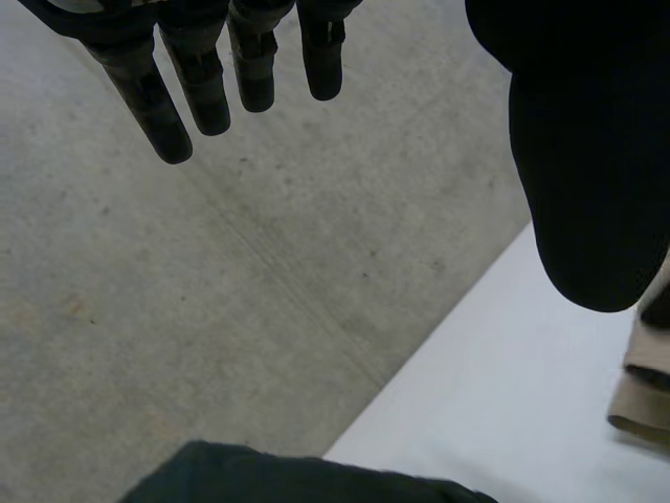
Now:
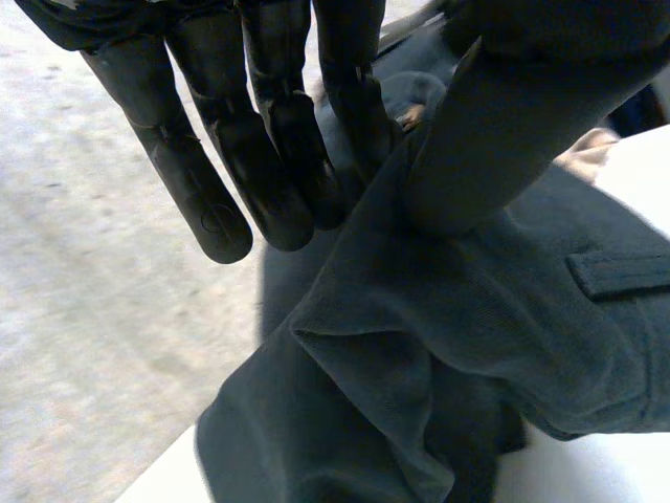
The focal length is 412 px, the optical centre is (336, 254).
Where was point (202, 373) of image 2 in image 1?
[388, 335]
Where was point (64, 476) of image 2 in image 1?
[277, 428]
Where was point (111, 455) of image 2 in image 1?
[314, 412]
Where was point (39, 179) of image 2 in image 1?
[230, 156]
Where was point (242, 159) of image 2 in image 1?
moved
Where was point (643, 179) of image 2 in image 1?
out of view
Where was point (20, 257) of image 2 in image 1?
[223, 227]
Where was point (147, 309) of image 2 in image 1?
[331, 272]
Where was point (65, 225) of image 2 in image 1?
[255, 196]
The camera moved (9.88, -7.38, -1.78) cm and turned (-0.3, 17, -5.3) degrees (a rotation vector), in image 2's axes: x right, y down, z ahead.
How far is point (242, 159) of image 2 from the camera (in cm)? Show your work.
Same point in image 1: it moved, so can't triangulate
Depth by eye ≈ 13.1 cm
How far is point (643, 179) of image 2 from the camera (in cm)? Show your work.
Same point in image 1: out of view, so can't triangulate
Depth by eye ≈ 47.7 cm
